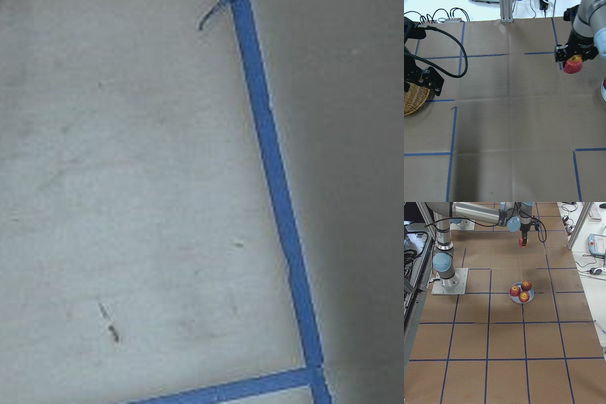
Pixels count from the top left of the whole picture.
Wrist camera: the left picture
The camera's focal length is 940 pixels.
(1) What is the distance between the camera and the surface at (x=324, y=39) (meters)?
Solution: I'd say 0.461 m.
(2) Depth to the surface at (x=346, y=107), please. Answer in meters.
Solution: Around 0.468 m.
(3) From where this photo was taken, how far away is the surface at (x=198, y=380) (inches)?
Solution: Close to 20.0 in.
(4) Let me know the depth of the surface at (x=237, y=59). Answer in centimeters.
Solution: 46.8 cm, roughly.
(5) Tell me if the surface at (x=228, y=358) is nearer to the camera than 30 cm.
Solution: no
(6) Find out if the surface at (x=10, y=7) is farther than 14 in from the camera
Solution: yes
